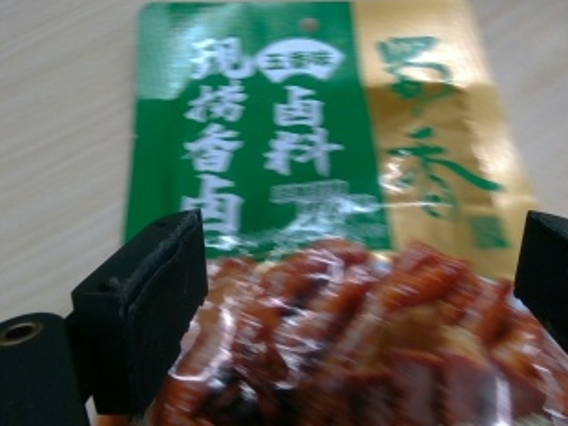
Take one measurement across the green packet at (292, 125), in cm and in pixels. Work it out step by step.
Real size ≈ 16.5 cm
Opposite edges: (135, 115), (510, 139)
Apparent size = sqrt((510 - 135)^2 + (139 - 115)^2) = 376 px
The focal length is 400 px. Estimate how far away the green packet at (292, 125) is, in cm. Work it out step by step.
Depth = focal length * real size / apparent size = 400 * 16.5 / 376 = 17.6 cm
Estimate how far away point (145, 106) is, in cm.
17.9
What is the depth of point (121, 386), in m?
0.064
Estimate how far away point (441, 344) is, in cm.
12.5
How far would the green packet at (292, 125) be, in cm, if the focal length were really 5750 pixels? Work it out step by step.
Depth = focal length * real size / apparent size = 5750 * 16.5 / 376 = 252.3 cm
